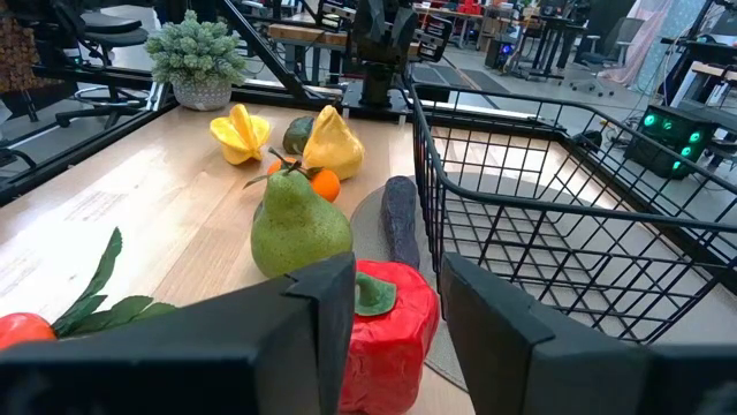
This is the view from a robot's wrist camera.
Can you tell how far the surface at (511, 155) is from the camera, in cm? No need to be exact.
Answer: 63 cm.
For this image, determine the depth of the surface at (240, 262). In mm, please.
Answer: 324 mm.
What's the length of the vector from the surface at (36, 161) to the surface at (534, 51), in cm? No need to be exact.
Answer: 531 cm.
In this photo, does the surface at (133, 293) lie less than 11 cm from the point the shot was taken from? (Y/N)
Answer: N.
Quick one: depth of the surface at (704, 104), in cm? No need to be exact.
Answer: 331 cm.
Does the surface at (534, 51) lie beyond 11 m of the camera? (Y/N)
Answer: N.
